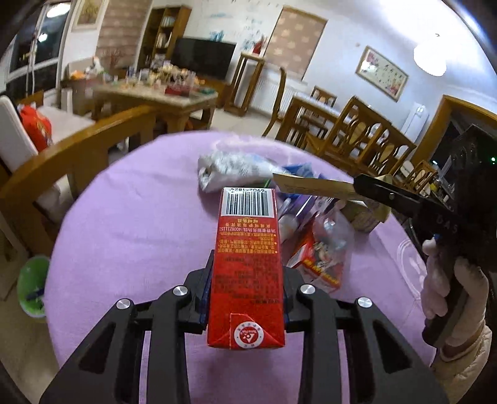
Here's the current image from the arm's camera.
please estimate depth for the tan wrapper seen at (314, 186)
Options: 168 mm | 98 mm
168 mm
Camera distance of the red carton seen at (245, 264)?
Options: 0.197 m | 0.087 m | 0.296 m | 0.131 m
0.087 m
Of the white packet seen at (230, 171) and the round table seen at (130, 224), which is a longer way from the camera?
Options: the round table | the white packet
the white packet
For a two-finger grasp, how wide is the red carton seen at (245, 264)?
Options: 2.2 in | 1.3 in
1.3 in
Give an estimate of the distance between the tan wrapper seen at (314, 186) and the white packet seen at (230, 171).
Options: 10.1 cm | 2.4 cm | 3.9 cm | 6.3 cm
10.1 cm
